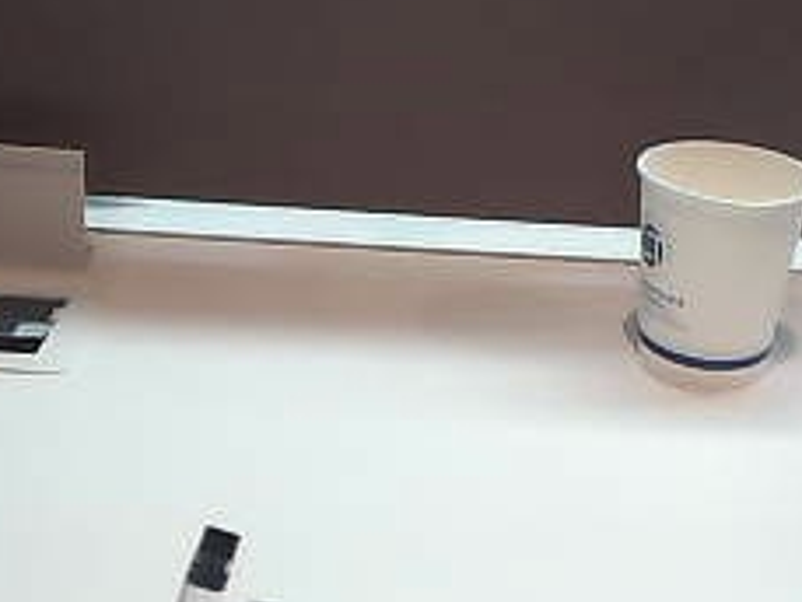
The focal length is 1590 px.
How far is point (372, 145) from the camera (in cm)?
73.1
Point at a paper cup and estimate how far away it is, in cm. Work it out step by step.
Position in the image: (723, 201)
Edges: (724, 373), (729, 142)
Apparent span = √((729 - 724)² + (373 - 142)²) = 231 px
Real span ≈ 9.6 cm
Depth = focal length · real span / apparent span = 1590 · 9.6 / 231 = 66.1 cm
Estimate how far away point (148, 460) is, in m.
0.567
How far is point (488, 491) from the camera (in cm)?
56.4
